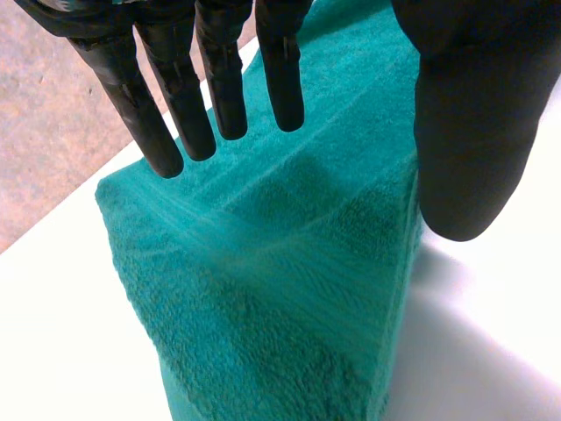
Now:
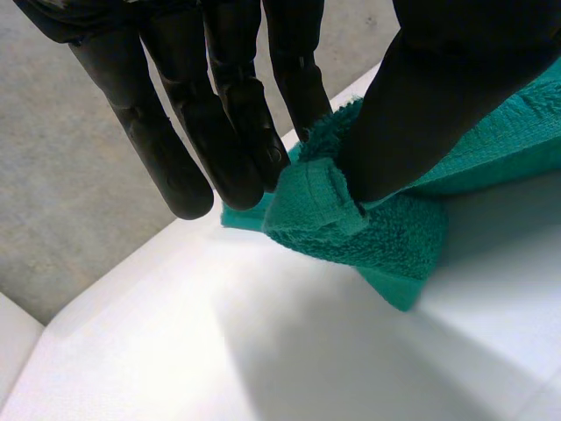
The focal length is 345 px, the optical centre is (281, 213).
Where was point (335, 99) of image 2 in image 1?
[248, 46]
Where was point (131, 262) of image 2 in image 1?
[51, 219]
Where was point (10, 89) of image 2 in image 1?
out of view
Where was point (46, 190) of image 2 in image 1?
out of view
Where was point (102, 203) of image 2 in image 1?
[10, 161]
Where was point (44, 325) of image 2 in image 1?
out of view
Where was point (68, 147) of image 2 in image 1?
out of view
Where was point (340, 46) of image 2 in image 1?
out of view
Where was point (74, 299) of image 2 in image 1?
out of view
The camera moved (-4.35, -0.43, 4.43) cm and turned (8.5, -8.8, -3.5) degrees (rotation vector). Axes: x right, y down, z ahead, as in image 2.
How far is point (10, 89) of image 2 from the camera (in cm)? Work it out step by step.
In image 1: out of view, so can't triangulate
Depth ≈ 47.7 cm
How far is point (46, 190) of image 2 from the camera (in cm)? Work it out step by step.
In image 1: out of view, so can't triangulate
Depth ≈ 51.7 cm
